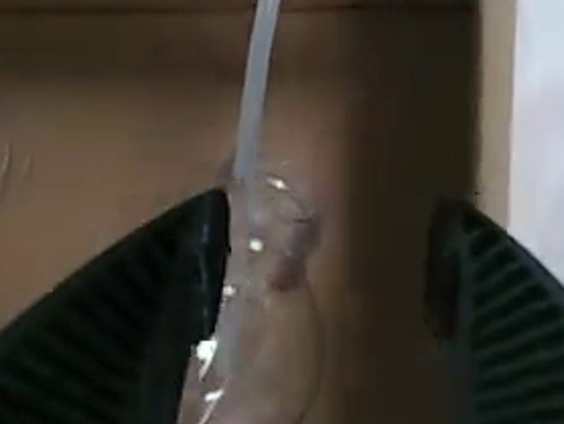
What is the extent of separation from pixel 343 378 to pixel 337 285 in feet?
0.065

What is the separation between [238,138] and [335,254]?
3.2 centimetres

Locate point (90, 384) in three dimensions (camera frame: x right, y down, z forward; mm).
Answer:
(-20, 18, 100)

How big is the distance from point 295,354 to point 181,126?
0.054 metres

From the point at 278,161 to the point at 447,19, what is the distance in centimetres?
4.5

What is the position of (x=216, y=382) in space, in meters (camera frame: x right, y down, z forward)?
(-0.014, 0.037, 0.205)

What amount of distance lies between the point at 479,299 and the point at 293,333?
0.091 metres

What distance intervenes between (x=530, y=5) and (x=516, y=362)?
9.8 cm

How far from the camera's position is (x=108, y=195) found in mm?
203

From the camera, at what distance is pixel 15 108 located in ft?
0.669

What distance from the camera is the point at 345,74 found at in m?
0.187

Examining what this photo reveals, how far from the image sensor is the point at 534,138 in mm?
183

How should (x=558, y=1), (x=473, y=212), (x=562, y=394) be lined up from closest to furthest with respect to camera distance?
(x=562, y=394) → (x=473, y=212) → (x=558, y=1)

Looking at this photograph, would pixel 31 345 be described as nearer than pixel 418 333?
Yes

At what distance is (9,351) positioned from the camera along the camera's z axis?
101 mm

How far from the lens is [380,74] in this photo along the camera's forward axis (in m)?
0.186

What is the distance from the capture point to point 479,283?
0.378 ft

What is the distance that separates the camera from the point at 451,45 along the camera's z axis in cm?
18.1

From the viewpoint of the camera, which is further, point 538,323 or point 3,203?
point 3,203

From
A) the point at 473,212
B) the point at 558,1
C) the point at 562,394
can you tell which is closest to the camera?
the point at 562,394

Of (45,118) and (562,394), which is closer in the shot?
(562,394)

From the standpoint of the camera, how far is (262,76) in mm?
188

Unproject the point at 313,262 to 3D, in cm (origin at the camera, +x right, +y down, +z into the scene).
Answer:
(0.7, 1.1, 19.6)
